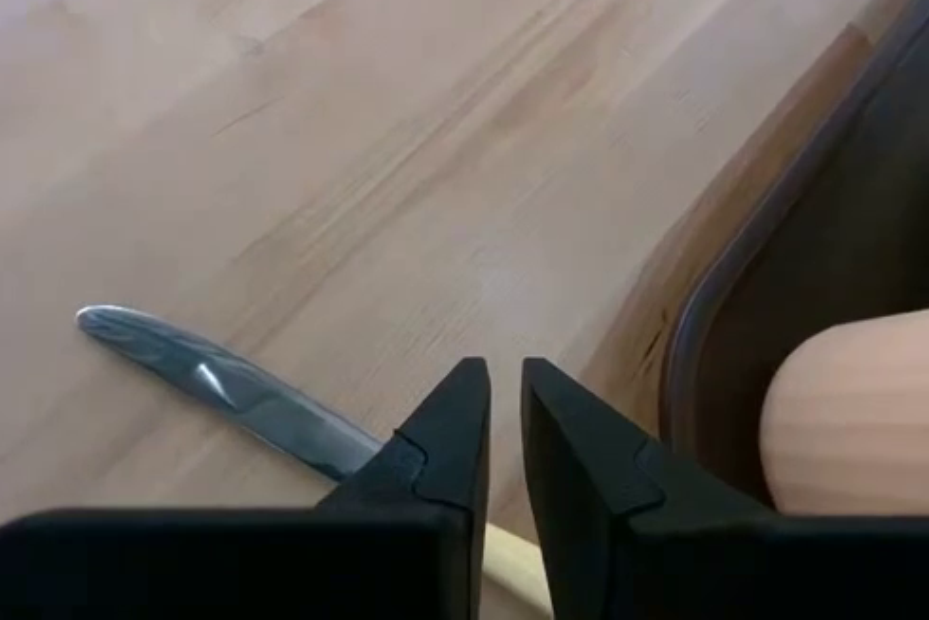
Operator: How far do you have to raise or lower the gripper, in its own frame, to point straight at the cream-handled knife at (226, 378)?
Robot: 24 mm down
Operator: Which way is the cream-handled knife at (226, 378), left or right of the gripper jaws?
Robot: left
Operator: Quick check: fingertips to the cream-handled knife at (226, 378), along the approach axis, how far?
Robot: 49 mm
